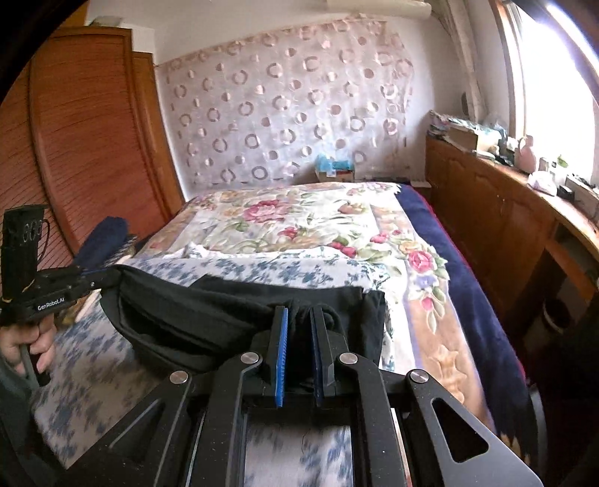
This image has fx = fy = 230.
Weighing the spot at pixel 184,106 against the spot at pixel 454,207 for camera distance, the nearer is the spot at pixel 454,207.
The photo places the spot at pixel 160,84 at a depth of 1.45 meters.
The spot at pixel 454,207 and the spot at pixel 184,106 are 2.42 meters apart.
Along the camera's viewing axis, the spot at pixel 138,194 is 1.01 meters out.
From where the picture was taken, the spot at pixel 127,151 is about 0.89 meters away.
The photo places the spot at pixel 379,193 at a depth of 1.23 meters.
distance from the spot at pixel 263,125 to the spot at pixel 127,151 is roughly 1.20 meters
